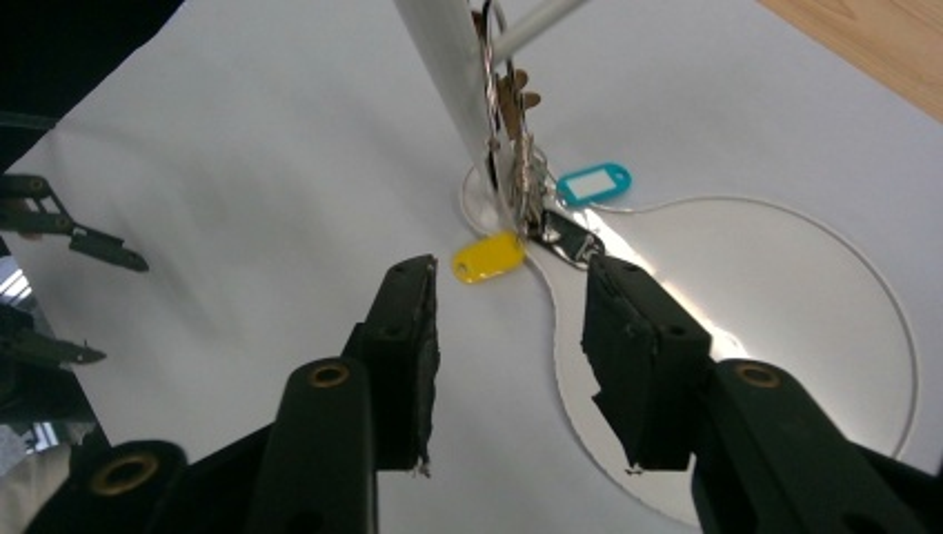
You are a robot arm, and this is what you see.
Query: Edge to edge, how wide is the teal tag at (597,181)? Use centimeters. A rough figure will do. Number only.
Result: 2
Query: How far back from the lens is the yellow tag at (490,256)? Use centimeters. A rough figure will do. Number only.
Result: 29
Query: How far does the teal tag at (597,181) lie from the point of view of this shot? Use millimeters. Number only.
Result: 289
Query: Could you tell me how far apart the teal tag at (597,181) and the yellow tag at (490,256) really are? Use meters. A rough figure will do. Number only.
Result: 0.08
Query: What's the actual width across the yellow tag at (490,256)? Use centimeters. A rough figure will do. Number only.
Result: 2
